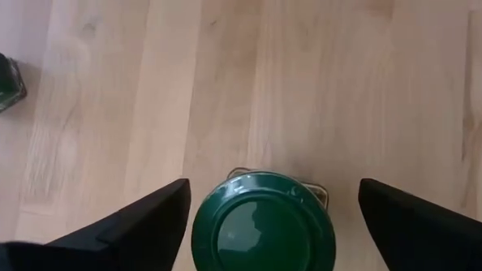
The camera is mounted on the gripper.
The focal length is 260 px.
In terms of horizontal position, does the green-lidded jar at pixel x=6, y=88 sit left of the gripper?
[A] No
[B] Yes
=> B
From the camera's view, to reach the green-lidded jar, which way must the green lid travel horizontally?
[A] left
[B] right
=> A
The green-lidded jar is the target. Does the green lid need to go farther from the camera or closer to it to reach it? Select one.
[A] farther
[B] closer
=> A
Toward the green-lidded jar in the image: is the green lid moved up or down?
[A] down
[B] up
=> B
